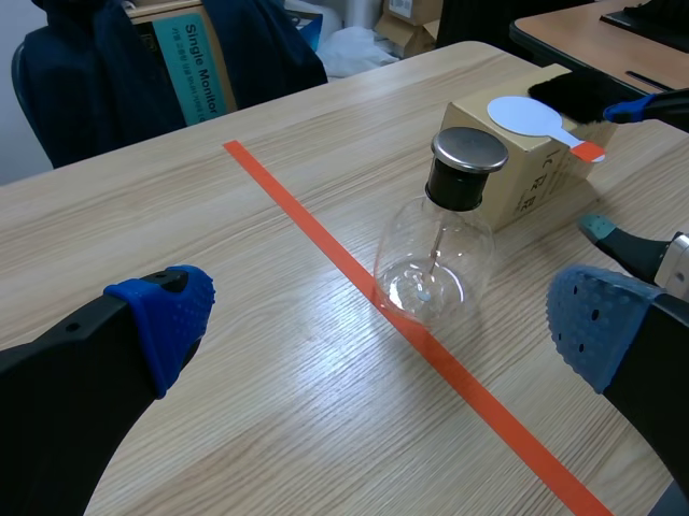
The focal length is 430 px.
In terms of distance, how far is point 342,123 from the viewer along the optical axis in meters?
0.560

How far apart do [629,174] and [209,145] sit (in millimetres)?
516

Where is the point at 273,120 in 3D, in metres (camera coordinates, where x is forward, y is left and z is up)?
(0.557, 0.098, 0.193)

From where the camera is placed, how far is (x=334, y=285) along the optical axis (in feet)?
1.260

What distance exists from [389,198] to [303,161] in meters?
0.116

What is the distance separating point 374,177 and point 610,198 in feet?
0.899

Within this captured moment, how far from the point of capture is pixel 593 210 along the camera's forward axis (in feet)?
1.537

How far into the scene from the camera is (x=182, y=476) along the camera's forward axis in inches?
10.93

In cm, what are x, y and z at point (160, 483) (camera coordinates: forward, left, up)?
(27.4, 12.2, -14.2)

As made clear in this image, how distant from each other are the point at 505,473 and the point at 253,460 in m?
0.172

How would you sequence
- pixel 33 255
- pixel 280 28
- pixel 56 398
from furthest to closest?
pixel 280 28 > pixel 33 255 > pixel 56 398

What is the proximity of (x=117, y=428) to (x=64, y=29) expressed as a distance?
24.34 inches

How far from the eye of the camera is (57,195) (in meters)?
0.448

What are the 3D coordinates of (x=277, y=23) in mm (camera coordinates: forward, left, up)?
(634, 107, 369)

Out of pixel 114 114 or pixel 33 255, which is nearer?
pixel 33 255

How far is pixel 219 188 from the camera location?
46.3cm

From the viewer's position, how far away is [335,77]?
216.5 centimetres

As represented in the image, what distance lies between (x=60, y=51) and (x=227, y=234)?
336 millimetres

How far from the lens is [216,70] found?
0.579 meters

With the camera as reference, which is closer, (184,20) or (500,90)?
(500,90)

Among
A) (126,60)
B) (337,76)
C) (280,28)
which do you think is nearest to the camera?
(126,60)

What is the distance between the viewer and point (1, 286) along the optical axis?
1.207ft
